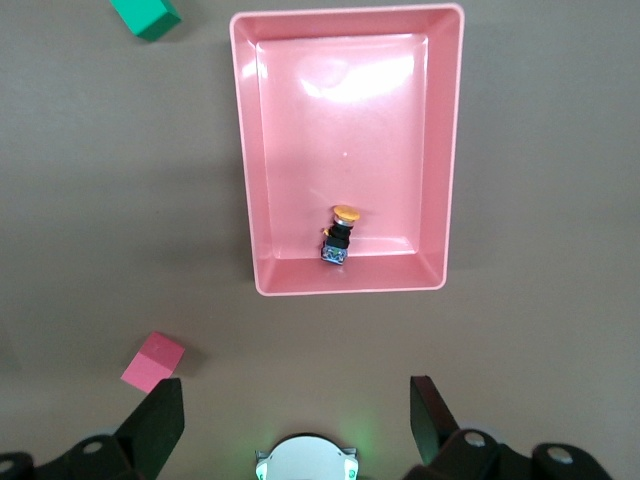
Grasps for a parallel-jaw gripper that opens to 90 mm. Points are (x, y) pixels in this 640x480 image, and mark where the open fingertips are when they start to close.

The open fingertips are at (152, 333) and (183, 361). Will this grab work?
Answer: No

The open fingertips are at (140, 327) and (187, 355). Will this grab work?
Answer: No

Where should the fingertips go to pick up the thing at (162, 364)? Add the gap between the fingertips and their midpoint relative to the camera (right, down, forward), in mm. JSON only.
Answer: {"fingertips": [[125, 348], [171, 376]], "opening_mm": 84, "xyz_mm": [-273, 190, 606]}

